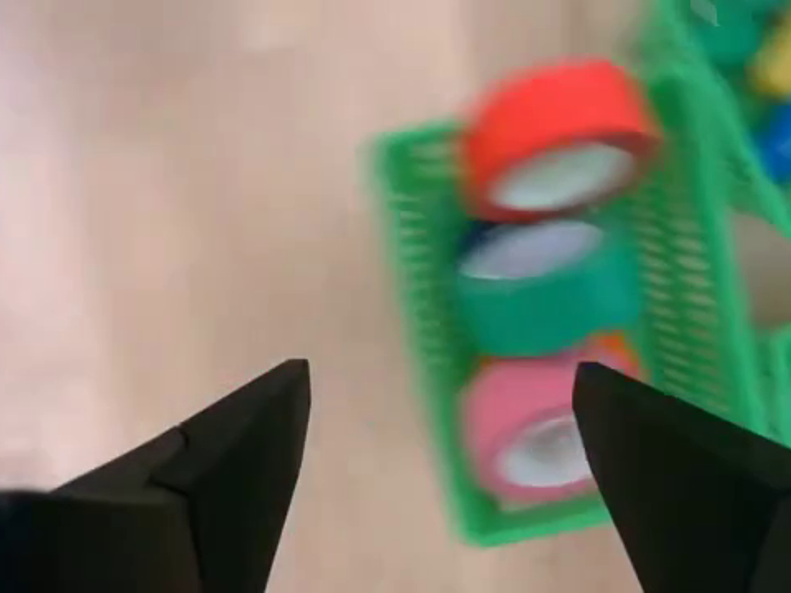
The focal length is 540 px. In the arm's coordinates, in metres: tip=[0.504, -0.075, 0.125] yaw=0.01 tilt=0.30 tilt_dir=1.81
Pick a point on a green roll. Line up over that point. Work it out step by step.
Green roll: at (544, 274)
Going straight down, the gripper lands at: (445, 329)
Error right in the image ≈ 0.032 m
Error up in the image ≈ 0.022 m
Image right, in the arm's axes = (cos(yaw), sin(yaw)) = (cos(0.01), sin(0.01)) = (1.000, 0.010)
Image up, in the arm's axes = (-sin(yaw), cos(yaw)) = (-0.010, 1.000)
Move = error right * image right + error up * image up = 0.032 * (1.000, 0.010) + 0.022 * (-0.010, 1.000) = (0.032, 0.022) m
Target = tip + move = (0.504, -0.075) + (0.032, 0.022) = (0.536, -0.053) m
Length of the move = sqrt(0.032^2 + 0.022^2) = 0.039 m
Lined up to begin with (within 0.02 m)? 0.039 >= 0.02, so no
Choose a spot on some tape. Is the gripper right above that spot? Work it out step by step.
Tape: at (559, 139)
Going straight down, the gripper lands at: (445, 329)
Error right in the image ≈ 0.033 m
Error up in the image ≈ 0.062 m
Image right, in the arm's axes = (cos(yaw), sin(yaw)) = (cos(0.01), sin(0.01)) = (1.000, 0.010)
Image up, in the arm's axes = (-sin(yaw), cos(yaw)) = (-0.010, 1.000)
Move = error right * image right + error up * image up = 0.033 * (1.000, 0.010) + 0.062 * (-0.010, 1.000) = (0.032, 0.062) m
Target = tip + move = (0.504, -0.075) + (0.032, 0.062) = (0.536, -0.013) m
Length of the move = sqrt(0.032^2 + 0.062^2) = 0.070 m
Lined up (within 0.02 m)? 0.070 >= 0.02, so no
